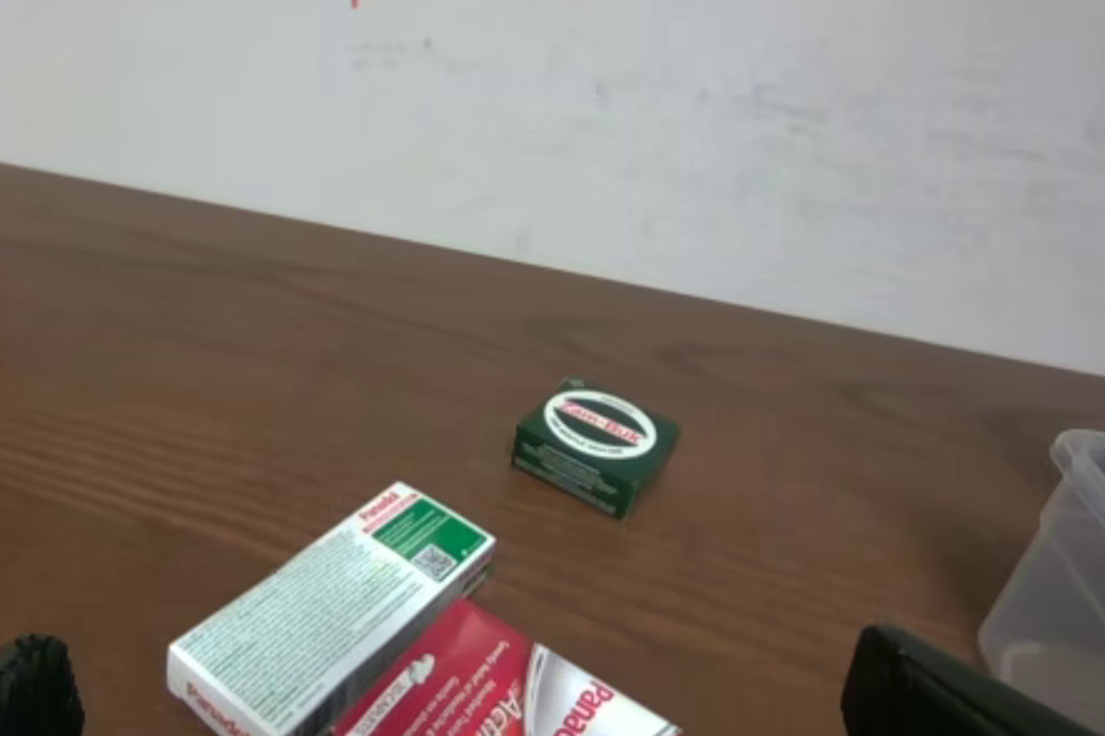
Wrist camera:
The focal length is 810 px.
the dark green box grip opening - 65 millimeters.
